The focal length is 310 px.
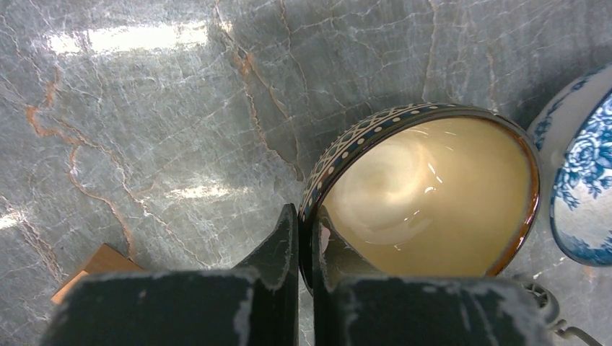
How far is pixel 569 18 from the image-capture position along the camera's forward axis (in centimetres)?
17.5

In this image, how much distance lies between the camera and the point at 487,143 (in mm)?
141

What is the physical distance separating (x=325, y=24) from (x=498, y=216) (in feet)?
0.42

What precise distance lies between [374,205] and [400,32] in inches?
3.70

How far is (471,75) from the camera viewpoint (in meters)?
0.18

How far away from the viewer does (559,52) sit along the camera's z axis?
0.18m

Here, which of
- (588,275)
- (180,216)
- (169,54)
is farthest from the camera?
(588,275)

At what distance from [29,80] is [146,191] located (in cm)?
6.9

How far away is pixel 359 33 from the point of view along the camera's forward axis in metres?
0.16

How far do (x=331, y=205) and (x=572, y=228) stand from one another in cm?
14.9

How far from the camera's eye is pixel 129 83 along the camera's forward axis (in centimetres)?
14.6

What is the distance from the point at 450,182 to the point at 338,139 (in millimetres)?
73

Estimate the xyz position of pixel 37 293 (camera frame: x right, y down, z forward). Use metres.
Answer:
(-0.156, 0.068, 0.176)

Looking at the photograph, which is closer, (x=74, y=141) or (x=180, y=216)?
(x=74, y=141)

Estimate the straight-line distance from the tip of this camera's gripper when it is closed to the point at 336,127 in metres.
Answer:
0.05

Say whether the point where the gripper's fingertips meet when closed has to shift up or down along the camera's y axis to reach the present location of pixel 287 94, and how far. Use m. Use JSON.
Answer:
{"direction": "up", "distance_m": 0.060}

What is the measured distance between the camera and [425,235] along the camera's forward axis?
17.4 cm

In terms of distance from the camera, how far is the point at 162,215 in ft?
0.57

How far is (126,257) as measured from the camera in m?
0.18

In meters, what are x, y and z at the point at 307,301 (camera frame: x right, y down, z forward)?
(-0.001, 0.043, 0.104)

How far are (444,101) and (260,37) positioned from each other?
0.358 feet

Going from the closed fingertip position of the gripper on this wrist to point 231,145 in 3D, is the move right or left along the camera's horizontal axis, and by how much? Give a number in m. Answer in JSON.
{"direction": "left", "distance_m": 0.040}

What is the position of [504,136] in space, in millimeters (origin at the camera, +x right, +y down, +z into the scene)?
(81, -16, 129)

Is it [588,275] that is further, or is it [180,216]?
[588,275]

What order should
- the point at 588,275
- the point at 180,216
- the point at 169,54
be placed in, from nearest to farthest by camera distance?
the point at 169,54 → the point at 180,216 → the point at 588,275

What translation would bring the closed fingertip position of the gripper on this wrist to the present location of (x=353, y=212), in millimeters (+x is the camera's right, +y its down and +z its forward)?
(26, 3, 27)
